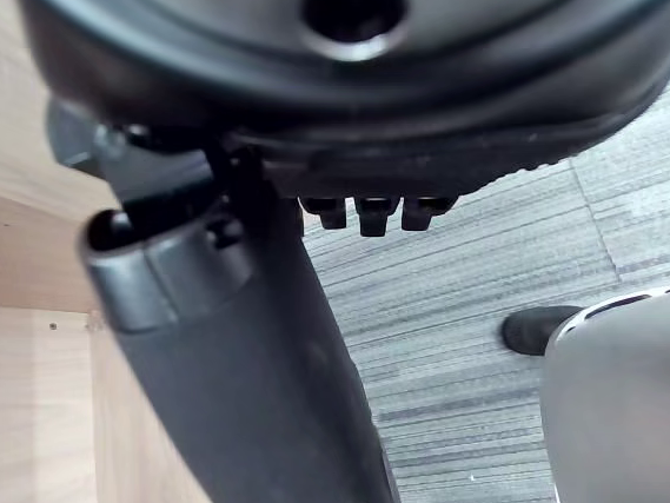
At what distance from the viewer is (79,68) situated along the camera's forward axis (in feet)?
0.149

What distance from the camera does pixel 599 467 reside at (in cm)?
14.3

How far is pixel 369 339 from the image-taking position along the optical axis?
0.623 m

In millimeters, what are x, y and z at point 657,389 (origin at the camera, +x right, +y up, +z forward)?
(127, -54, 135)

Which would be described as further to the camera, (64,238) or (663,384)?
(64,238)

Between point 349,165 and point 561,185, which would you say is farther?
point 561,185

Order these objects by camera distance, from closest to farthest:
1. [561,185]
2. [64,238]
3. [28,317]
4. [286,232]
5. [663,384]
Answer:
[286,232] → [663,384] → [64,238] → [561,185] → [28,317]

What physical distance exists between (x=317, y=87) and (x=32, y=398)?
33.37 inches

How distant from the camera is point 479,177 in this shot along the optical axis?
0.231ft

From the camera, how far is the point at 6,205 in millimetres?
354

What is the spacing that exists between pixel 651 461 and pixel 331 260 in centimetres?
57.0

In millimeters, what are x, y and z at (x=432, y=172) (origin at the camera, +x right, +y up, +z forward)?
(18, 15, 66)

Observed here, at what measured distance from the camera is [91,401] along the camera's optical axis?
2.365 feet

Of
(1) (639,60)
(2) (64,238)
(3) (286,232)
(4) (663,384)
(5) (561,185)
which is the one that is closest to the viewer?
(1) (639,60)

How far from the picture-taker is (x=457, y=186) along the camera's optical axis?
0.242ft

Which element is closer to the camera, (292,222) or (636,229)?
(292,222)

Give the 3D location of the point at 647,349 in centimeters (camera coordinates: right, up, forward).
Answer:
(13.2, -4.1, 14.7)

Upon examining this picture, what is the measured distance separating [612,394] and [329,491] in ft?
0.470

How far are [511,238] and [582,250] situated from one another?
0.317 ft

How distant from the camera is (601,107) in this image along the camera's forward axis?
0.052 meters

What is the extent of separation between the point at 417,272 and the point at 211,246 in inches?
22.95

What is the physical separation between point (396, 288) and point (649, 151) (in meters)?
0.425

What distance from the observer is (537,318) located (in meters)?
0.505
